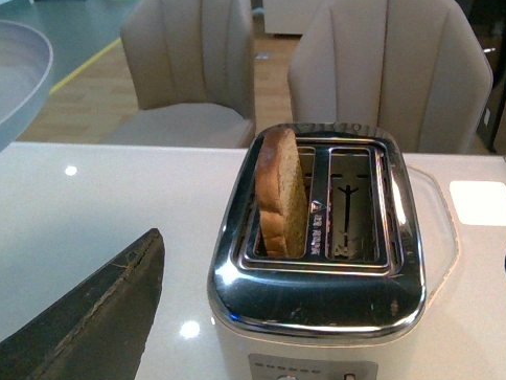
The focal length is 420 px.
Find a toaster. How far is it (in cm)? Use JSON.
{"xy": [315, 326], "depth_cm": 25.9}
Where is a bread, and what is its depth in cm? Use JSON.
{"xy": [280, 182], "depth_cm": 32.5}
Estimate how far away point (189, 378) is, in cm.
41.6
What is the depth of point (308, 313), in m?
0.264
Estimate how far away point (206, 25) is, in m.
1.383
